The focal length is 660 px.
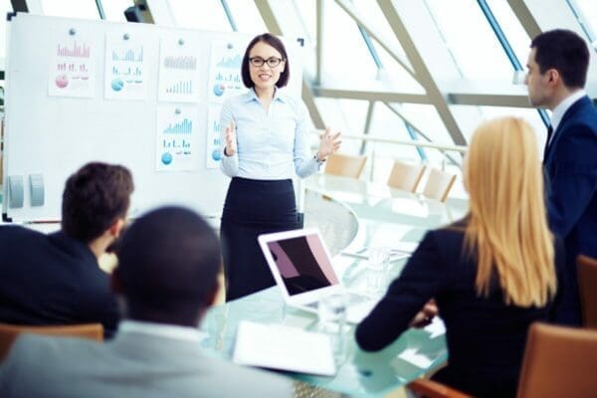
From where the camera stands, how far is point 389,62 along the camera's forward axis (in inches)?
391

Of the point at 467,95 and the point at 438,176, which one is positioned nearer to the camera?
the point at 438,176

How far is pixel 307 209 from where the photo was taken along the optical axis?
701cm

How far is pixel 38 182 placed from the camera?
11.2 feet

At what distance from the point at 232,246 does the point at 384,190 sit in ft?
8.06

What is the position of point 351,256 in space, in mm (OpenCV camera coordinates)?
(248, 267, 3068)

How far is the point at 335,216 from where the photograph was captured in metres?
6.96

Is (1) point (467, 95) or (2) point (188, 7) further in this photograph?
(2) point (188, 7)

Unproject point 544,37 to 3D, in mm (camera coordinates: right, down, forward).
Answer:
(953, -626, 2545)

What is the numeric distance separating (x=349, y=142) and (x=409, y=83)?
86.5 inches

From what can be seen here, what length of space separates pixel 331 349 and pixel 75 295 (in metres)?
0.72

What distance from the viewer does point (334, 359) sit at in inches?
72.1

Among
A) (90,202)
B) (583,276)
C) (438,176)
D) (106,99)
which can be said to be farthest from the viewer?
(438,176)

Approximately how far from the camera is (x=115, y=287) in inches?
42.9

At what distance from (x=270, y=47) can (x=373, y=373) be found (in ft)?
6.11

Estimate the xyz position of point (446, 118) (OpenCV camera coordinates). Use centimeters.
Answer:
(200, -108, 889)

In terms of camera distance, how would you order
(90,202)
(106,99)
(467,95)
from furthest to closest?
(467,95), (106,99), (90,202)

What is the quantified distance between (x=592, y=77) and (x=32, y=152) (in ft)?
17.8

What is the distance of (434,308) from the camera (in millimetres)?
2139

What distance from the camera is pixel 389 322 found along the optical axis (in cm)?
176

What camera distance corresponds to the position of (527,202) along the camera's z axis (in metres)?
1.70

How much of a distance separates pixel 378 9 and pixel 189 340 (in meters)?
7.77

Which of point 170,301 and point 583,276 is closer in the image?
point 170,301
